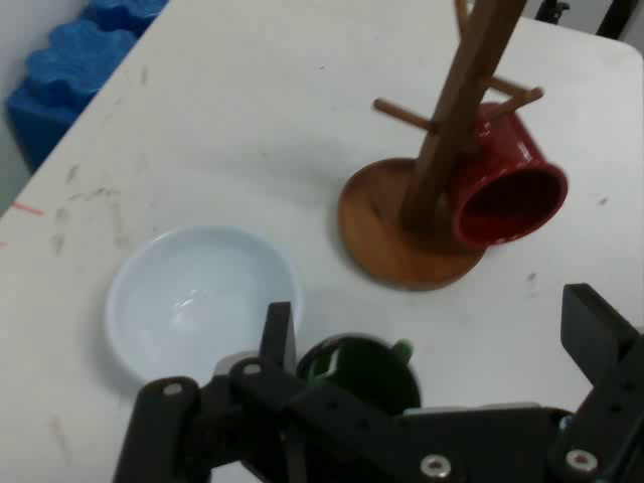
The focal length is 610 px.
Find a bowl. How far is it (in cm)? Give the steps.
Pixel: (200, 300)
Endpoints: (112, 352), (275, 252)
Apparent span = sqrt((275 - 112)^2 + (352 - 252)^2) = 191 px
Actual span ≈ 15.8 cm
Depth = focal length * actual span / apparent span = 610 * 15.8 / 191 = 50.5 cm
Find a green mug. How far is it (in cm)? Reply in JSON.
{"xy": [357, 366], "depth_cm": 42.9}
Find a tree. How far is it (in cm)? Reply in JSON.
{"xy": [444, 151], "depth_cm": 47.9}
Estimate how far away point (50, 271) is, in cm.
53.3
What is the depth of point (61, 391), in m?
0.476
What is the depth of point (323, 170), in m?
0.625
